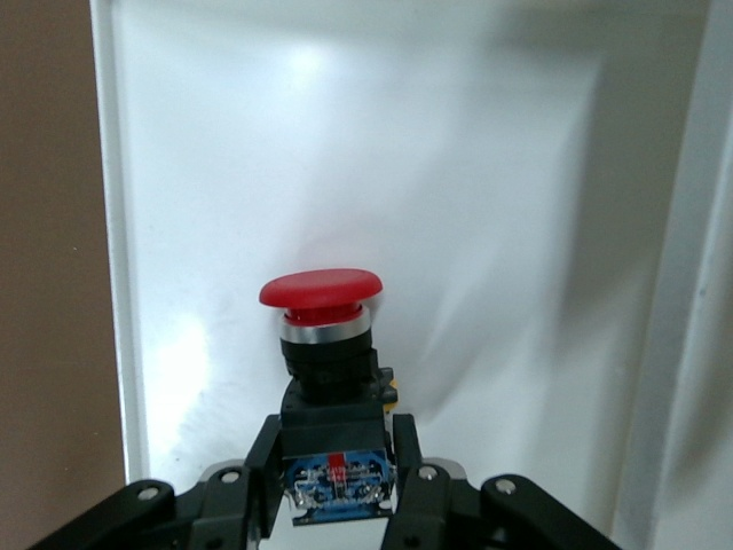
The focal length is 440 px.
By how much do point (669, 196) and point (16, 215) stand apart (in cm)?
39.9

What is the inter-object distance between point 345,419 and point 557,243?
0.134 metres

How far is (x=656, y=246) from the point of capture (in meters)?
0.210

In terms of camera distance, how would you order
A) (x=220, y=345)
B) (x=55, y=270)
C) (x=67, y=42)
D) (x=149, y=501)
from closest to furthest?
1. (x=149, y=501)
2. (x=220, y=345)
3. (x=67, y=42)
4. (x=55, y=270)

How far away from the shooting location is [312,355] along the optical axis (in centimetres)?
14.5

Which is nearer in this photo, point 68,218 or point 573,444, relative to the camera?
point 573,444

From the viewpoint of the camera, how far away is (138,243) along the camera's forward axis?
21.6 centimetres

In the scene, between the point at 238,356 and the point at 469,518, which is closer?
the point at 469,518

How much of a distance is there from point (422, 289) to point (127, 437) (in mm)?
176

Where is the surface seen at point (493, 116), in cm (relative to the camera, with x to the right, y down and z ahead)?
(5.6, -7.2, 19.9)

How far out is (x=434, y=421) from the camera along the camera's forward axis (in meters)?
0.232

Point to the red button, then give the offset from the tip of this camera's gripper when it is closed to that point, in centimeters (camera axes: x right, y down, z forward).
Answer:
[321, 293], offset (-0.5, -5.4, -1.5)

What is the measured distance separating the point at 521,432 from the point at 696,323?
9.8 centimetres

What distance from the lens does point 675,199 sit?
0.644ft

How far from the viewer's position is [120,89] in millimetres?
198

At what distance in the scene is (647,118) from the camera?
0.648 ft

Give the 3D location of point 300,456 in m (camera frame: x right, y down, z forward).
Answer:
(-0.022, 0.057, 0.140)

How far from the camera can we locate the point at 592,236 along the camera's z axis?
0.209 meters
